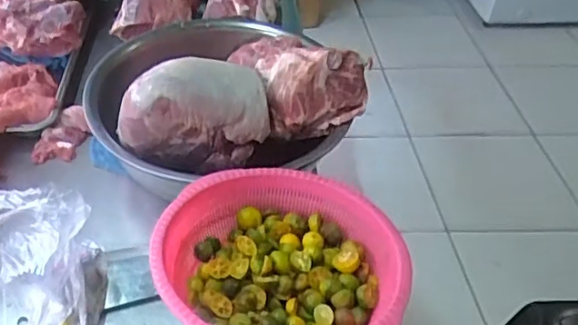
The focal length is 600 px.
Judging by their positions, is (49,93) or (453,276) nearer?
(49,93)

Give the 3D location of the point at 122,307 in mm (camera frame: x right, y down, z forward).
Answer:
(-200, 174, 718)

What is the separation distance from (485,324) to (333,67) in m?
1.01

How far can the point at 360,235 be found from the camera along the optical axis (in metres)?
0.65

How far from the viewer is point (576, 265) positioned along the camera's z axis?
175.8 cm

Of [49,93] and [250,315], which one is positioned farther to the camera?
[49,93]

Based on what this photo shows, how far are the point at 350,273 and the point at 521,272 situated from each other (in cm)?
123.6

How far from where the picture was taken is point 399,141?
2.03m

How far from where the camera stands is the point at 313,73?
778mm

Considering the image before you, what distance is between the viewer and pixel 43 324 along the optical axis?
0.68m

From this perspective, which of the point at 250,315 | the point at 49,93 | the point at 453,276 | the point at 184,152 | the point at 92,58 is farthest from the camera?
the point at 453,276

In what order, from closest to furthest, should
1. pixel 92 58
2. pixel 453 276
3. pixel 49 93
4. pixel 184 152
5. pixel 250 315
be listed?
pixel 250 315 < pixel 184 152 < pixel 49 93 < pixel 92 58 < pixel 453 276

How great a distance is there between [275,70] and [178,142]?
0.17m

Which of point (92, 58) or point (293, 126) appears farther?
point (92, 58)

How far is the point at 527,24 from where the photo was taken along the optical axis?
2593mm

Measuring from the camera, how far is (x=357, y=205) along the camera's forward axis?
64.3 cm

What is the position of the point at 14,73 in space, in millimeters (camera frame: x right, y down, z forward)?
(-465, -149, 962)

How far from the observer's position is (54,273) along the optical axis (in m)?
0.65

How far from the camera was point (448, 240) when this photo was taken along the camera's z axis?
5.748ft

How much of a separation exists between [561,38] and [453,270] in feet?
4.49

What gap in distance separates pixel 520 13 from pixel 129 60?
2.04m

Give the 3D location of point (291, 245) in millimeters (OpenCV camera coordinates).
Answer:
(1, 87, 652)

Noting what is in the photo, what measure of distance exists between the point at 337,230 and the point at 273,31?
0.43 metres
